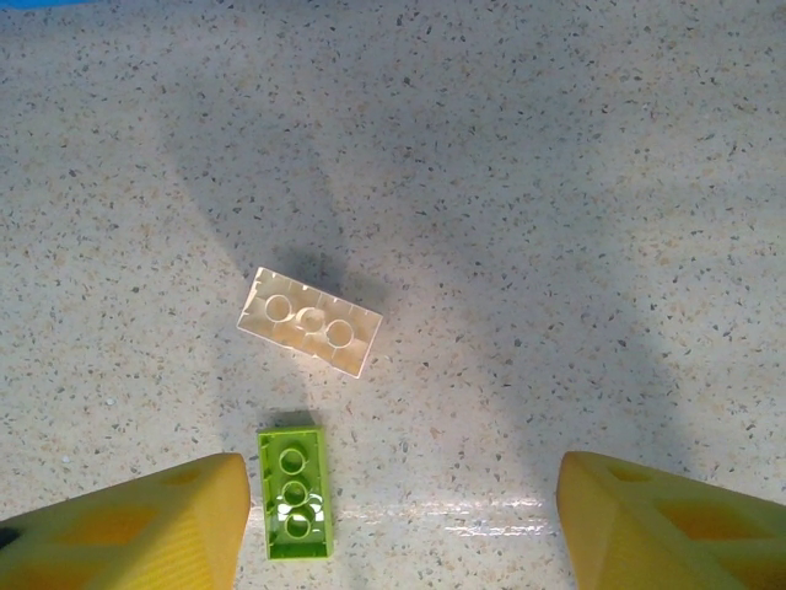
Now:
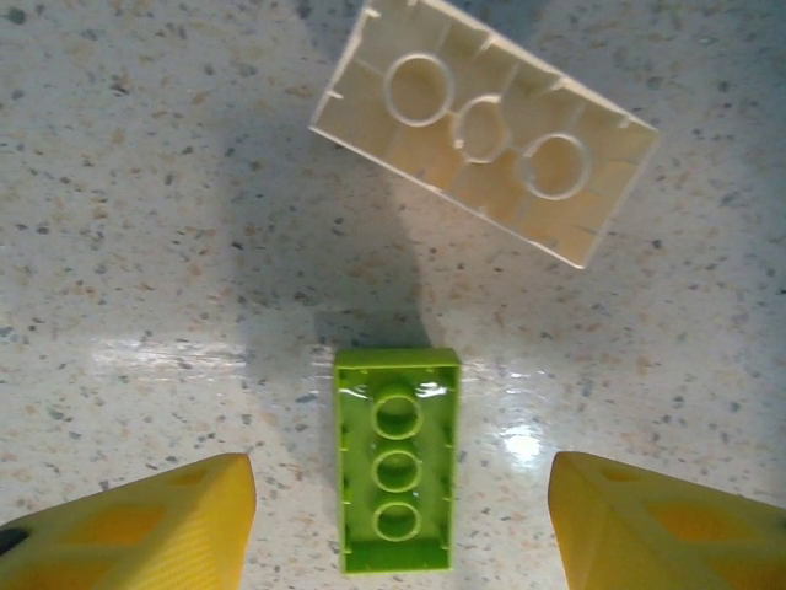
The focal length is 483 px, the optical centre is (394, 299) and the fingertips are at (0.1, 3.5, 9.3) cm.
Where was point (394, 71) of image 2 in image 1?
[268, 302]
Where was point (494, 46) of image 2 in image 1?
[308, 288]
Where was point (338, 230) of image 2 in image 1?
[265, 368]
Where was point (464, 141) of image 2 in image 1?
[303, 326]
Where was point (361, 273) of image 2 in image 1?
[277, 388]
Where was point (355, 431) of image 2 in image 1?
[273, 471]
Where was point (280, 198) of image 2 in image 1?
[238, 355]
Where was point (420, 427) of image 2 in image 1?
[304, 466]
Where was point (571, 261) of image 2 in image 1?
[353, 375]
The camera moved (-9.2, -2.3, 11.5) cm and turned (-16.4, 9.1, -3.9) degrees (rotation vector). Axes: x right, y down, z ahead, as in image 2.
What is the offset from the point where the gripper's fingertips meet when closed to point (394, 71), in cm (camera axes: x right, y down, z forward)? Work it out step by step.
Same point in image 1: (268, 302)
Lens distortion: small
Without the rotation = (268, 302) rotated by (16.4, -9.1, 3.9) degrees = (179, 143)
Parallax in x = 179 - 394 = -215 px
Pixels from centre = 179 - 394 = -215 px
Depth = (focal length · move right - pixels from centre · move ahead) / parallax = (483 · (-9.2) - (-215) · 11.5) / (-215) = (-4443.6 - (-2472.5)) / (-215) = -1971.1 / (-215) = 9.2 cm
Right of the camera = (x - centre x) · depth / focal length = (394 - 394) · 9.2 / 483 = 0.0 cm
Down from the camera = (y - centre y) · depth / focal length = (71 - 299) · 9.2 / 483 = -4.3 cm
Offset = (right, down, depth) - fingertips = (0.0, -4.3, 9.2) - (0.1, 3.5, 9.3) = (-0.1, -7.8, -0.1) cm
Between the fingers? no
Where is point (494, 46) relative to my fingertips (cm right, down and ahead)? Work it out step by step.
Same point in image 1: (308, 288)
Lens distortion: small
Without the rotation = (308, 288) rotated by (16.4, -9.1, 3.9) degrees = (225, 132)
Parallax in x = 225 - 494 = -269 px
Pixels from centre = 225 - 394 = -169 px
Depth = (focal length · move right - pixels from centre · move ahead) / parallax = (483 · (-9.2) - (-169) · 11.5) / (-269) = (-4443.6 - (-1943.5)) / (-269) = -2500.1 / (-269) = 9.3 cm
Right of the camera = (x - centre x) · depth / focal length = (494 - 394) · 9.3 / 483 = 1.9 cm
Down from the camera = (y - centre y) · depth / focal length = (46 - 299) · 9.3 / 483 = -4.9 cm
Offset = (right, down, depth) - fingertips = (1.9, -4.9, 9.3) - (0.1, 3.5, 9.3) = (1.8, -8.4, 0.0) cm
Between the fingers? no
